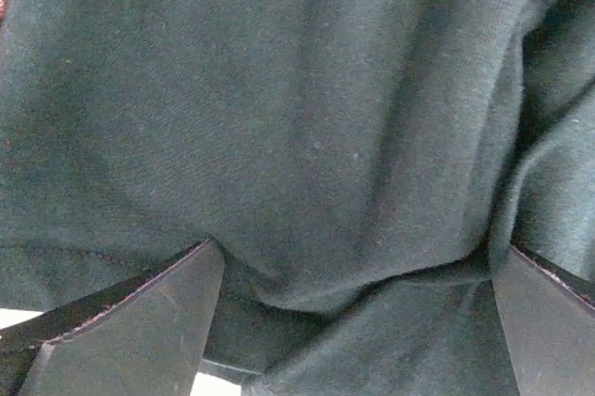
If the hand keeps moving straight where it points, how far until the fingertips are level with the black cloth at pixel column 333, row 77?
0.017 m

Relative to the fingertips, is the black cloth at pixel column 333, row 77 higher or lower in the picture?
higher

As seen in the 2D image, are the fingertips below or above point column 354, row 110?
below

